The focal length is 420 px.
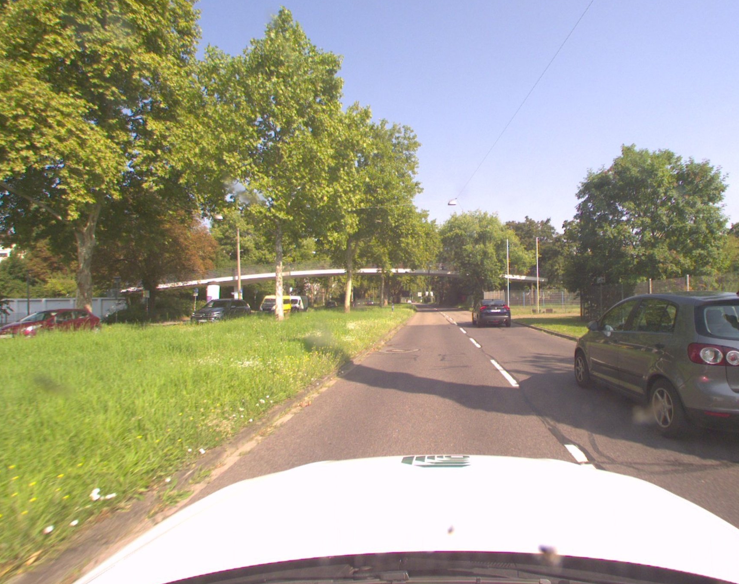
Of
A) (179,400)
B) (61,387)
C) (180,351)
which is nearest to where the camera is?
(179,400)

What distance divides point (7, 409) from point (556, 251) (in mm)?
57797

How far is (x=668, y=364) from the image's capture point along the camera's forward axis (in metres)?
3.94

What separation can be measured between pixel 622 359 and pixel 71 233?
115 feet

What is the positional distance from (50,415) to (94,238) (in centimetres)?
2754

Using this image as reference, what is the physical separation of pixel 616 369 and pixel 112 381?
6220mm

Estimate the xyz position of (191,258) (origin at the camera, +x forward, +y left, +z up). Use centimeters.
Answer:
(4431, 1698, 327)

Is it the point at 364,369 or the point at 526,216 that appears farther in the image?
the point at 526,216

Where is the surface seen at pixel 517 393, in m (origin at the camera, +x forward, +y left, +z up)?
(6.24, -2.35, -1.57)

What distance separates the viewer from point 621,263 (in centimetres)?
1726

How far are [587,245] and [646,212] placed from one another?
13.4 feet

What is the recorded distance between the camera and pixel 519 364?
29.5 feet

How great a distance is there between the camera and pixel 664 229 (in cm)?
1645

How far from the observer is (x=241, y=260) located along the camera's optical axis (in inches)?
2669

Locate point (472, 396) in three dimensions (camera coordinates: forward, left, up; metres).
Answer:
(6.26, -1.63, -1.59)

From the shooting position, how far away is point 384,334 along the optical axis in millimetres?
16556

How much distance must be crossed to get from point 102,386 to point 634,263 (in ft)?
61.9

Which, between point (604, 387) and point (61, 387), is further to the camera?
point (604, 387)

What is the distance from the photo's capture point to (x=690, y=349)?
11.9 ft

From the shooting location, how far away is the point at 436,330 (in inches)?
786

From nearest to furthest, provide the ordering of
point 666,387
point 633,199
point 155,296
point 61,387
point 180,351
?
point 666,387 → point 61,387 → point 180,351 → point 633,199 → point 155,296

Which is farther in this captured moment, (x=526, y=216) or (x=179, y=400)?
(x=526, y=216)

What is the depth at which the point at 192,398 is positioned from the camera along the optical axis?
16.2 ft
